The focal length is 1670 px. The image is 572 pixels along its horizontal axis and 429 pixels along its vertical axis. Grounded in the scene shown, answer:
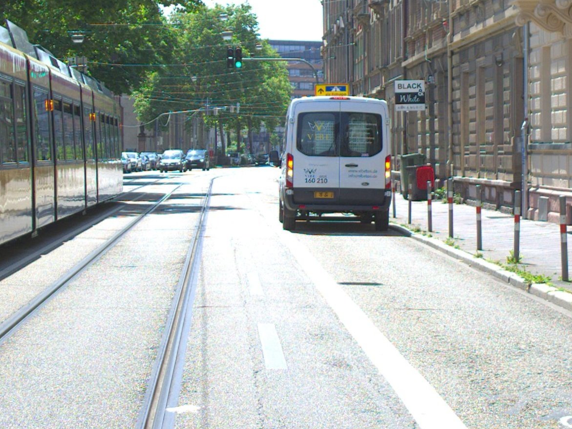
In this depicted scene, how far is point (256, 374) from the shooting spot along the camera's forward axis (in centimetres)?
1152

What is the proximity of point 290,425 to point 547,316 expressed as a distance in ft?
22.5

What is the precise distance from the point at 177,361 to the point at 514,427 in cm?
355

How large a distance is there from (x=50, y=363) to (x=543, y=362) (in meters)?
3.62

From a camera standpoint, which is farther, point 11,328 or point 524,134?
point 524,134

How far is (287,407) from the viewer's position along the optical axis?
10.0 m

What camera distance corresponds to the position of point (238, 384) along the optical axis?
1102cm

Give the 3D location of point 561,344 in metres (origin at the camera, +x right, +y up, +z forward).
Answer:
(2.21, -1.04, 13.53)

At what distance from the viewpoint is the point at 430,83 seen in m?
50.1

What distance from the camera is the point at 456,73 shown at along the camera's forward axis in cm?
4782

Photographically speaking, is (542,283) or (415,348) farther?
(542,283)

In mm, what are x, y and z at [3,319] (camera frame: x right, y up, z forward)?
(-2584, -949, 15274)

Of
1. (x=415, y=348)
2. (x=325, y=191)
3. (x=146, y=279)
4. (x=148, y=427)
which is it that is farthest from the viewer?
(x=325, y=191)

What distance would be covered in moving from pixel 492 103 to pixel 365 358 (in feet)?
95.5

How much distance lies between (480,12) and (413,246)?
1655 cm

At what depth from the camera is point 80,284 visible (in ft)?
63.8

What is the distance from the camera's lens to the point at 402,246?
26.7 meters

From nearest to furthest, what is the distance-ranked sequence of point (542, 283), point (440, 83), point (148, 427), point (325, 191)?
point (148, 427) < point (542, 283) < point (325, 191) < point (440, 83)

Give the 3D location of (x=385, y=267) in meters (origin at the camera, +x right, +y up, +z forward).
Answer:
(1.31, -0.69, 22.07)

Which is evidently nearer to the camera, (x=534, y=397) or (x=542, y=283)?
(x=534, y=397)

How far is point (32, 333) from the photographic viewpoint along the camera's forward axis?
14103 mm

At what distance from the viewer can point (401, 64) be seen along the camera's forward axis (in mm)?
61740

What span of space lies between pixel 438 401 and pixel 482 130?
33.5m
